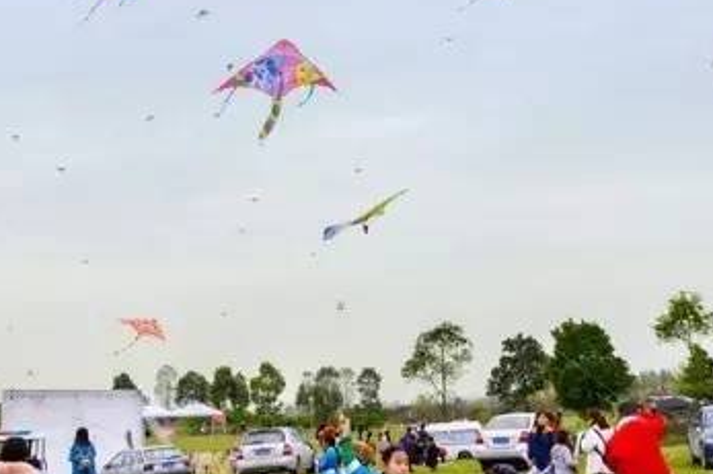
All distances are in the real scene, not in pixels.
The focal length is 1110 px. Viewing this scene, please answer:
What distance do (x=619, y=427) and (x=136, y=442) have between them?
2496 centimetres

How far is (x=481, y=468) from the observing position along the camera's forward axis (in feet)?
112

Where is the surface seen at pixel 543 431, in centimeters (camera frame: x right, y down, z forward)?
(347, 366, 2112)

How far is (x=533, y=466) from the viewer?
21863mm

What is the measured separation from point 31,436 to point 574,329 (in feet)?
173

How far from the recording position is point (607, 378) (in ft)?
246

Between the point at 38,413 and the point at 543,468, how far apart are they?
17386 mm

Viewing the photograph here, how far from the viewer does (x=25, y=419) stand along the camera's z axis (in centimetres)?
3242

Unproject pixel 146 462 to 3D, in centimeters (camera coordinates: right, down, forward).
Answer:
(-621, 671, 3238)

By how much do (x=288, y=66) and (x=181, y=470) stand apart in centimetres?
1753

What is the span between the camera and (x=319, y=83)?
18827 millimetres

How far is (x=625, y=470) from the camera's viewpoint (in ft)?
39.8

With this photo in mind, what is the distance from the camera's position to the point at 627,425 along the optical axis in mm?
12248

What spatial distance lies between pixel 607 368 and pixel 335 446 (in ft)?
192

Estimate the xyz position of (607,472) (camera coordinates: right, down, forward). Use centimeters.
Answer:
(419, 398, 1909)

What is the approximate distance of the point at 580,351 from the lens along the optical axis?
7784 centimetres

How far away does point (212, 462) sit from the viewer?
162ft

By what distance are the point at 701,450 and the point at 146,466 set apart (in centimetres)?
1529
